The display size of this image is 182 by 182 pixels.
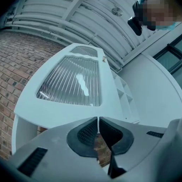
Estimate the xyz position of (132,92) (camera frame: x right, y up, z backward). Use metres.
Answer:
(0.894, -0.037, -0.980)

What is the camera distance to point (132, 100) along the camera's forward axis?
655mm

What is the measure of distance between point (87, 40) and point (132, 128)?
1.30 m

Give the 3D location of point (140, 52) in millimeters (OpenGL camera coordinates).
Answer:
(1322, 1079, -919)

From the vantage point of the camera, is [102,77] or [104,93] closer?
[104,93]

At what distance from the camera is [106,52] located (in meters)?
0.99

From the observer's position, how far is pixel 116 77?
0.72 metres

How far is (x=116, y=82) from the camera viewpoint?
69.1 centimetres

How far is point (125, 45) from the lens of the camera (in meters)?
1.05

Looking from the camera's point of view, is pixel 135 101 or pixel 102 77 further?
pixel 135 101

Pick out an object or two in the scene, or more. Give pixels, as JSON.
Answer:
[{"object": "door", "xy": [71, 82]}]

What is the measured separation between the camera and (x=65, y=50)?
0.26 meters

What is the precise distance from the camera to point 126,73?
126.3cm

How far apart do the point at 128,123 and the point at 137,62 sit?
1.69 meters

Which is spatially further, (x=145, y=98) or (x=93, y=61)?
(x=145, y=98)

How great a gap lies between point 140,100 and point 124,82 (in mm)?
482

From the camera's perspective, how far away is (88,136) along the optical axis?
0.07 metres

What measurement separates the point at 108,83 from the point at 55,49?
3.433 feet
